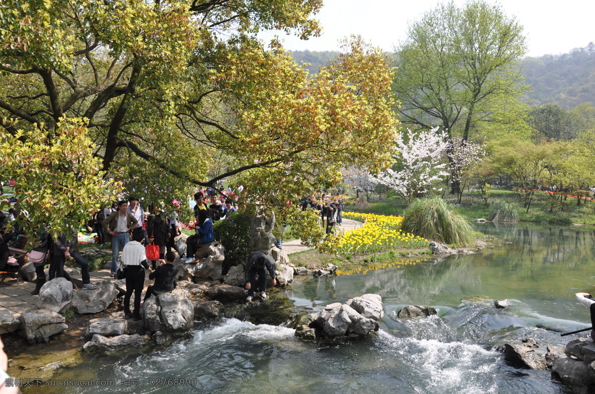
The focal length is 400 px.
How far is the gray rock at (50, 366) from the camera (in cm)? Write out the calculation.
Opposite edges: (39, 369), (61, 364)
Real span ≈ 33.9 cm
Span in the image = √((61 − 39)² + (369 − 364)²) = 23 px
Distance = focal length × real span ÷ span in the image = 400 × 33.9 ÷ 23 = 589.6 cm
